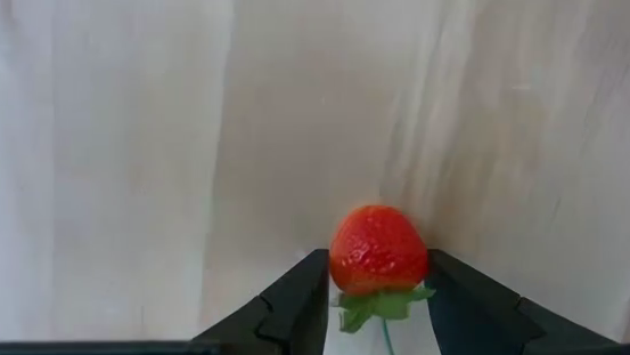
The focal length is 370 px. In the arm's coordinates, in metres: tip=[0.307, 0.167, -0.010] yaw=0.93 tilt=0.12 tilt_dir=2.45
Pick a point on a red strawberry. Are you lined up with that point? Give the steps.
Red strawberry: pixel (377, 249)
Going straight down, the gripper lands at: (384, 269)
Offset right in the picture ≈ -0.003 m
Offset up in the picture ≈ 0.011 m
Picture right, in the arm's axes = (cos(yaw), sin(yaw)) = (cos(0.93), sin(0.93)) = (0.598, 0.802)
Picture up, in the arm's axes = (-sin(yaw), cos(yaw)) = (-0.802, 0.598)
Move = offset right × picture right + offset up × picture up = -0.003 × (0.598, 0.802) + 0.011 × (-0.802, 0.598) = (-0.011, 0.004) m
Target = tip + move = (0.307, 0.167) + (-0.011, 0.004) = (0.296, 0.171) m
Distance to move = √((-0.011)² + 0.004²) = 0.012 m
Lined up (within 0.02 m)? 0.012 < 0.02, so yes
